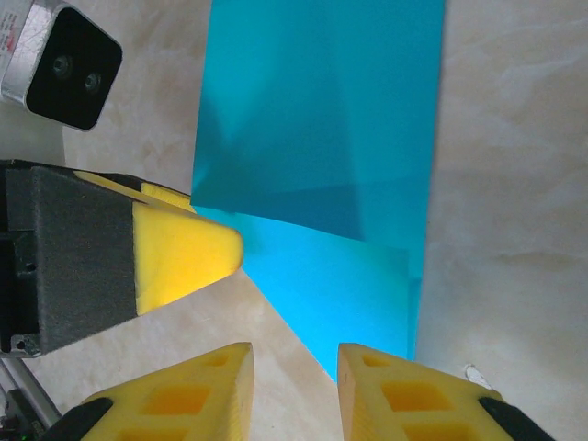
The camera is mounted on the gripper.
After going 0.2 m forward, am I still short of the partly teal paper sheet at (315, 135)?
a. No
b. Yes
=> a.
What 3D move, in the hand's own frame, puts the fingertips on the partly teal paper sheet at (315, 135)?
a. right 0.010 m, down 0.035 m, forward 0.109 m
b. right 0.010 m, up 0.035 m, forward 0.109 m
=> b.
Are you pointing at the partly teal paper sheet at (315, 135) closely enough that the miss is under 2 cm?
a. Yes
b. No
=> b.
